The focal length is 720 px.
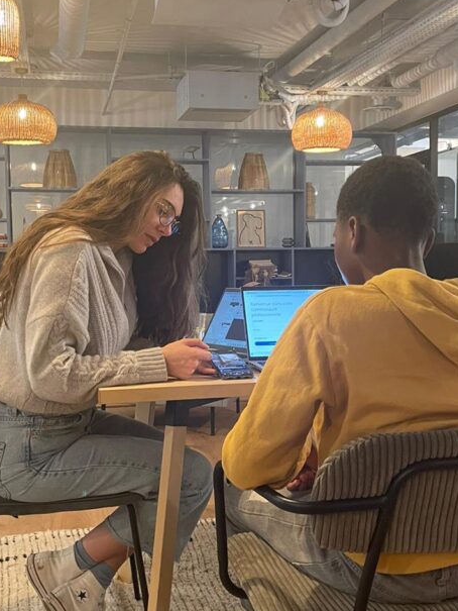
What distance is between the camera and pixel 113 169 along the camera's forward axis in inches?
68.5

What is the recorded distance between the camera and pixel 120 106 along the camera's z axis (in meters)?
7.79

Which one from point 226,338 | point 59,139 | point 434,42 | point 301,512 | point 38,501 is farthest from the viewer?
point 59,139

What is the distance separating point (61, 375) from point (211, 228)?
6.58 m

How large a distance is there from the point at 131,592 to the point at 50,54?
5.57 m

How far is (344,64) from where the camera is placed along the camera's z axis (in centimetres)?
652

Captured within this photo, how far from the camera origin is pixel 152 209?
1.74 meters

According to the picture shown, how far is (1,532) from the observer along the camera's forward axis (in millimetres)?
2631

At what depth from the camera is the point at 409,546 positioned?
104 cm

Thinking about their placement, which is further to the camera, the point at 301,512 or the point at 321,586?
the point at 321,586

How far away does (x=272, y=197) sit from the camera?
845 cm

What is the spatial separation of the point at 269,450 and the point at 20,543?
1.71m

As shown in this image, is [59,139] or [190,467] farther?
[59,139]

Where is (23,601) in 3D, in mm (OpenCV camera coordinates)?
(-597, 859, 2060)

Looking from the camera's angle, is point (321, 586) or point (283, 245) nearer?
point (321, 586)

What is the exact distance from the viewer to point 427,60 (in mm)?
6693

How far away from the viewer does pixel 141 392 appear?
4.54 ft

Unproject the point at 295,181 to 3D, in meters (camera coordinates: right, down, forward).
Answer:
(0.77, -1.44, 8.37)

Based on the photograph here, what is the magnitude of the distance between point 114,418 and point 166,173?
65 cm

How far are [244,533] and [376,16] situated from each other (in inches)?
204

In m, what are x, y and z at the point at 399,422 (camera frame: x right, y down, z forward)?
(0.25, 0.17, 1.07)

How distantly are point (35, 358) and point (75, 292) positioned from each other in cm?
16

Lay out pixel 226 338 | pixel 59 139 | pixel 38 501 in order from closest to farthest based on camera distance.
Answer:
pixel 38 501
pixel 226 338
pixel 59 139
